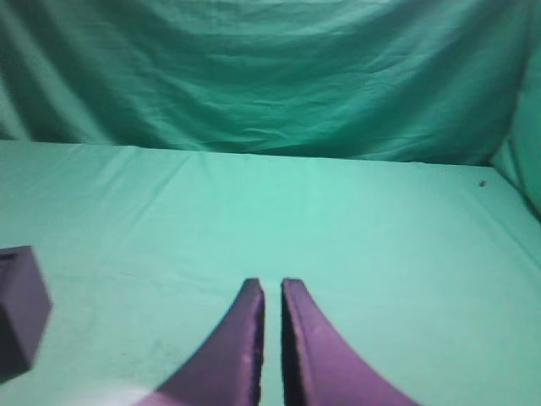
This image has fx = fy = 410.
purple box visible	1
